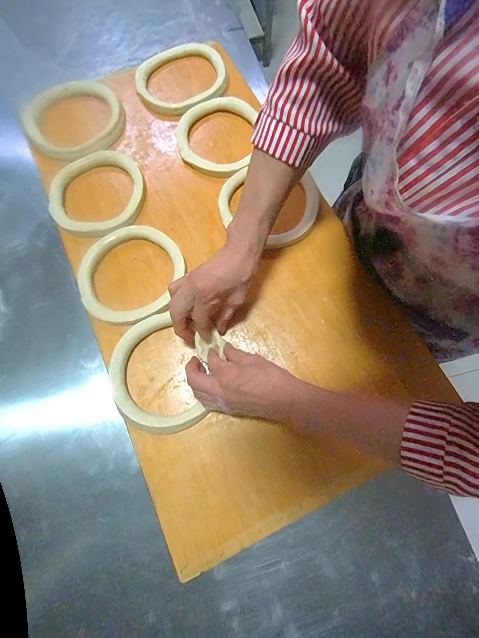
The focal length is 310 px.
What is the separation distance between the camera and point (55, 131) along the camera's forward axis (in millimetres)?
506

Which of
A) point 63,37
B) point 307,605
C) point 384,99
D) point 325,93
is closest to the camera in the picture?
point 384,99

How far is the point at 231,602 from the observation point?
344 millimetres

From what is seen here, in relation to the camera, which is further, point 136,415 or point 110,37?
point 110,37

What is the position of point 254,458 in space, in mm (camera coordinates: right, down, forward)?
(19, 179, 390)

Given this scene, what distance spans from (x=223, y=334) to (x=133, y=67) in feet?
1.823

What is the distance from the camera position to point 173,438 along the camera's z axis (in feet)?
1.305

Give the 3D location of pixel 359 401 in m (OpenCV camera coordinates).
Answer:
(0.153, 0.105, 0.390)

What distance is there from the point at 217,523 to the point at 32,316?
0.382m

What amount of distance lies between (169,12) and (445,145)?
0.764 meters

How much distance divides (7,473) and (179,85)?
2.309 feet

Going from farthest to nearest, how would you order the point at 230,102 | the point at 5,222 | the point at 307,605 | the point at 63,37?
the point at 63,37, the point at 230,102, the point at 5,222, the point at 307,605

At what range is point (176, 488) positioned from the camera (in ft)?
1.248

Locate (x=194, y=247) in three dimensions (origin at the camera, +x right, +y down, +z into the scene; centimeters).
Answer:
(-6.9, -11.0, 47.2)

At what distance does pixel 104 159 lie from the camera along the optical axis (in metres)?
0.518

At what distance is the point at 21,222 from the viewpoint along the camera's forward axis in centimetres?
49.3

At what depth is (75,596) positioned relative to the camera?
35.2 centimetres

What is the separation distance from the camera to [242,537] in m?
0.354

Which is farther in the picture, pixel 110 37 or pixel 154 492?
pixel 110 37

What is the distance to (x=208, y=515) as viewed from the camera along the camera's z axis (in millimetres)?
368

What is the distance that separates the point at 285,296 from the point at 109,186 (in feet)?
1.164

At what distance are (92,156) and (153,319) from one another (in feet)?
1.044

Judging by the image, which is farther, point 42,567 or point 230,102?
point 230,102
